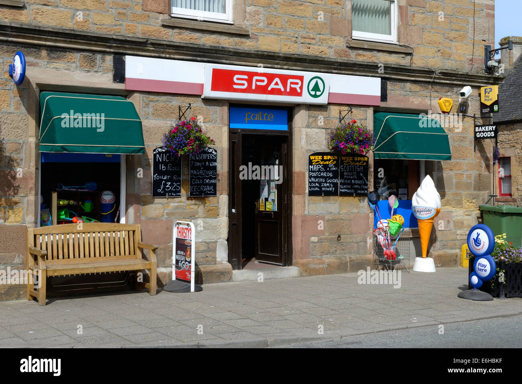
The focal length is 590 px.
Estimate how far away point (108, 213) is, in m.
10.219
